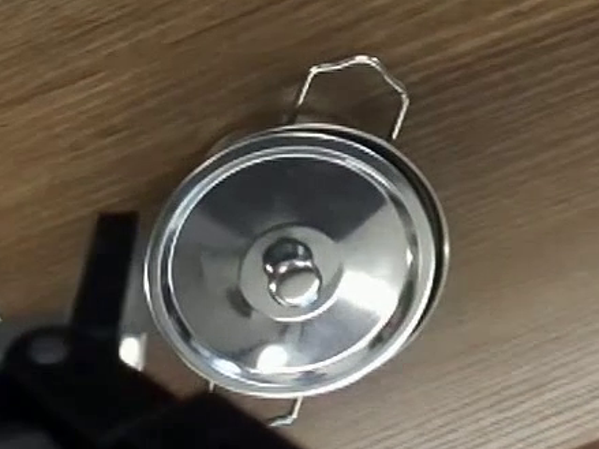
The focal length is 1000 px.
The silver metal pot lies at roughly 353 mm from the camera.
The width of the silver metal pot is 106 mm.
